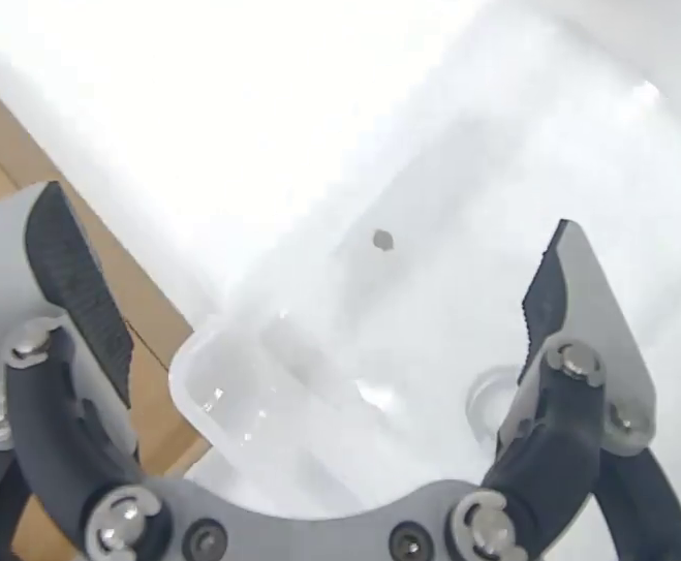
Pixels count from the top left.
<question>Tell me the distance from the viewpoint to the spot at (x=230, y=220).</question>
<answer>0.304 m</answer>
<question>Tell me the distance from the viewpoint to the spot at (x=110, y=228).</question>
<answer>0.310 m</answer>
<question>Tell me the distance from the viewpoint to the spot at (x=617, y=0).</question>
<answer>0.266 m</answer>
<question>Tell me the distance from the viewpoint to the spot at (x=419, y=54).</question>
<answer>0.282 m</answer>
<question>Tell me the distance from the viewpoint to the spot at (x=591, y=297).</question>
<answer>0.107 m</answer>
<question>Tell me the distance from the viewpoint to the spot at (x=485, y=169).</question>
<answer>0.289 m</answer>
